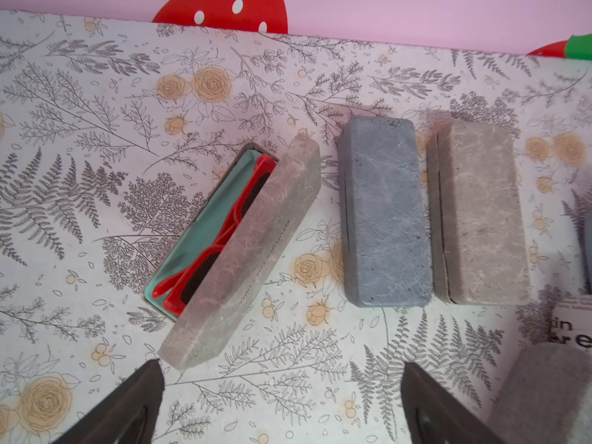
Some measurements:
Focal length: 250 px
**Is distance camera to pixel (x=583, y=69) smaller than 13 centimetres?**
No.

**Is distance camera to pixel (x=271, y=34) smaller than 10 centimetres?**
No.

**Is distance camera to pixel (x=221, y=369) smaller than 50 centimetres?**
Yes.

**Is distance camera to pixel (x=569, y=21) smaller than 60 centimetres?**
Yes.

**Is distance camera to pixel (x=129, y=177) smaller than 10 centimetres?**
No.

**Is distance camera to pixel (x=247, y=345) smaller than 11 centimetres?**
No.

